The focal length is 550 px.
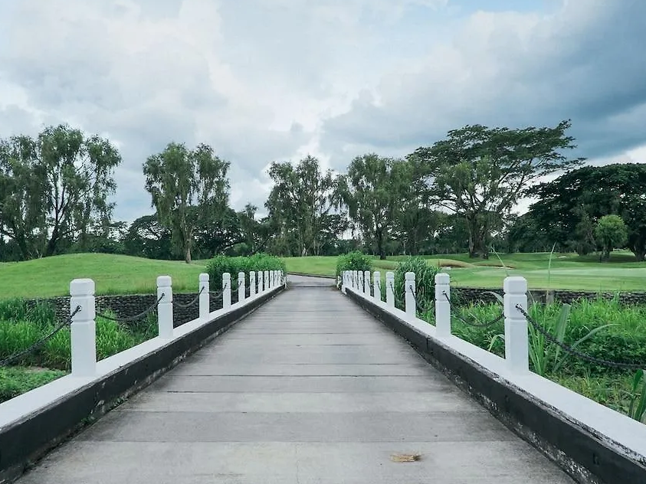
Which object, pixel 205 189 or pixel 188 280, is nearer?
pixel 188 280

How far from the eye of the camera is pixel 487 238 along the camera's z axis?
6284 cm

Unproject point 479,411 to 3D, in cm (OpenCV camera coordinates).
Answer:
(143, 156, 503)

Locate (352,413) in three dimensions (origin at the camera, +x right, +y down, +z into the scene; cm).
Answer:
(26, 156, 496)

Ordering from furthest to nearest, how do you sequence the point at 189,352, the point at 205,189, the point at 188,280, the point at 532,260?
the point at 532,260
the point at 205,189
the point at 188,280
the point at 189,352

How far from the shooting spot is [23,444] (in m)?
3.60

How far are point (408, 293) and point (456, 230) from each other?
7110 cm

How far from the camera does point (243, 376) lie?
666cm

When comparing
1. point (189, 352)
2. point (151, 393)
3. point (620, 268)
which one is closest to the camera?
point (151, 393)

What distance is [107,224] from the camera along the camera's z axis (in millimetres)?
50270

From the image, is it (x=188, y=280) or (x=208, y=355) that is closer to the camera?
(x=208, y=355)

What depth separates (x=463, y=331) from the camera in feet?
33.7

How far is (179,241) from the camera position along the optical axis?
172ft

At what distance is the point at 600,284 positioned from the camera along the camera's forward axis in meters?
20.7

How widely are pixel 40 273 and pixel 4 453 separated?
3864cm

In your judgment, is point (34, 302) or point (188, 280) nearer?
point (34, 302)

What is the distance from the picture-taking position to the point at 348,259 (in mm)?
30878

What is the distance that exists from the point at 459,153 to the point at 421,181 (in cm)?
580

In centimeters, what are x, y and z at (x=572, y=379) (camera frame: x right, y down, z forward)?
(349, 192, 769)

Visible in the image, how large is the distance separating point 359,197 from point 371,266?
26761 mm

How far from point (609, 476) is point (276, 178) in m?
61.8

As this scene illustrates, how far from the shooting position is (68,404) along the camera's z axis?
4282 millimetres

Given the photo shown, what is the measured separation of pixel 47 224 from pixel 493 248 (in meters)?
58.5
